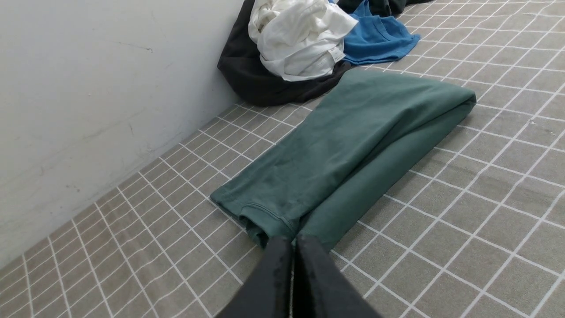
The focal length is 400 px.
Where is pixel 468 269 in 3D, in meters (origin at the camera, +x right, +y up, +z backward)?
(0.168, -0.097, -0.368)

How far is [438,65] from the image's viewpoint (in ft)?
2.157

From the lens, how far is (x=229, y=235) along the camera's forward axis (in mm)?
533

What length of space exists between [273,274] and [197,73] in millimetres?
751

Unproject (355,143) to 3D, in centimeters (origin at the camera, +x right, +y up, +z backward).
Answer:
(8.8, 2.5, -49.8)

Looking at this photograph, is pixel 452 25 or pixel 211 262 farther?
pixel 452 25

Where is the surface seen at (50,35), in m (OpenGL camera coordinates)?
(-0.363, 0.199, -0.620)

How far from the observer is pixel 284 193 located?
0.510 m

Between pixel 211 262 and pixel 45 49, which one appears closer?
pixel 211 262

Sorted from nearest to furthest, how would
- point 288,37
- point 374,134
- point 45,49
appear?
point 374,134, point 45,49, point 288,37

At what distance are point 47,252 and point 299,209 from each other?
481 millimetres

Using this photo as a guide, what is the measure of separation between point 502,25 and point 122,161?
71.8 cm

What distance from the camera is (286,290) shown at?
0.086m

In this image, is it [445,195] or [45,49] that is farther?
[45,49]

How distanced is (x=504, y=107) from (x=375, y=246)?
0.867 feet

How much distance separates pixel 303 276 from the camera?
0.092m

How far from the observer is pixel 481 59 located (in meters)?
0.621

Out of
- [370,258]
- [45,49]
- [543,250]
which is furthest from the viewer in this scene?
[45,49]

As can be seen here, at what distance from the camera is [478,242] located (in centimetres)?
38.5

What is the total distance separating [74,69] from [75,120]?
88mm

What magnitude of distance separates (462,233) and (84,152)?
62.8 cm

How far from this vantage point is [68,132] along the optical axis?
0.686m

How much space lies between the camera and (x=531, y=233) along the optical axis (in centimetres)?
37.1
